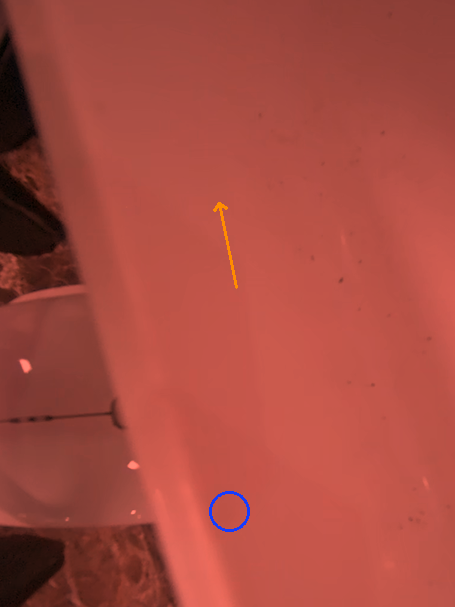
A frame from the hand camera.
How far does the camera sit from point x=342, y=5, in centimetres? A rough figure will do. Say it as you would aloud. eleven centimetres
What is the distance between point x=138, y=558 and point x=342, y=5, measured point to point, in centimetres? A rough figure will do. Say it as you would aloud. fifteen centimetres
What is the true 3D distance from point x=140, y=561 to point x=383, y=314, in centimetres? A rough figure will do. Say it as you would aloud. nine centimetres
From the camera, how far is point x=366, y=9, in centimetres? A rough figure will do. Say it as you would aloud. eleven centimetres
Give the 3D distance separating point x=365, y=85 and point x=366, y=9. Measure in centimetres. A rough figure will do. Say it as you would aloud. two centimetres
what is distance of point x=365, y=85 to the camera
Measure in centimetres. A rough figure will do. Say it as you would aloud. eleven centimetres
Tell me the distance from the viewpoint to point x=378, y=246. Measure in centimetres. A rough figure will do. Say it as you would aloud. ten centimetres
